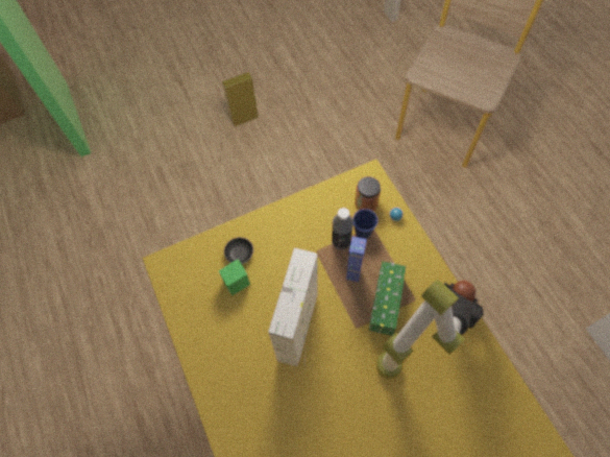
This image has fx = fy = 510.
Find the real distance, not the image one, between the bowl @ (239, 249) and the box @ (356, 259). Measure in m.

0.40

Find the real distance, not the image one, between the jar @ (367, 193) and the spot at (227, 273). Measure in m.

0.48

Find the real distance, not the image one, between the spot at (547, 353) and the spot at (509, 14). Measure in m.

1.50

